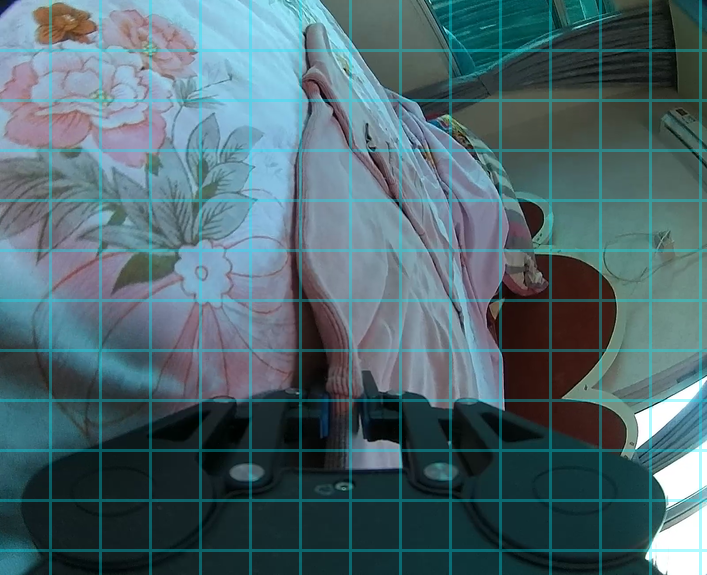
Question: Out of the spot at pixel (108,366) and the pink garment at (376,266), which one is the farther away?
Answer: The pink garment at (376,266), I'd say.

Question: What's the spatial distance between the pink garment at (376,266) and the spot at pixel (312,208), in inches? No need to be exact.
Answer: Somewhere around 3 inches.

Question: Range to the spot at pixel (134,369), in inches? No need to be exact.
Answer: I'd estimate 3 inches.

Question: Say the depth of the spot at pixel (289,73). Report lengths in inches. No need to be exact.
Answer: Somewhere near 9 inches.

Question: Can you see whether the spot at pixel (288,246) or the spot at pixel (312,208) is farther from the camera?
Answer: The more distant is the spot at pixel (312,208).

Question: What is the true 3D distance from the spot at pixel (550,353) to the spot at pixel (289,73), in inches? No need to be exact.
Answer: I'd say 47 inches.

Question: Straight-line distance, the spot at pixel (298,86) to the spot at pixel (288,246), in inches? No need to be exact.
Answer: I'd say 7 inches.

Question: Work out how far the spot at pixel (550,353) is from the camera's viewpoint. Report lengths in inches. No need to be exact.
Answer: 41 inches from the camera.

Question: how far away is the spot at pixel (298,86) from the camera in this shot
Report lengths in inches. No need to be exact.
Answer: That's 9 inches.

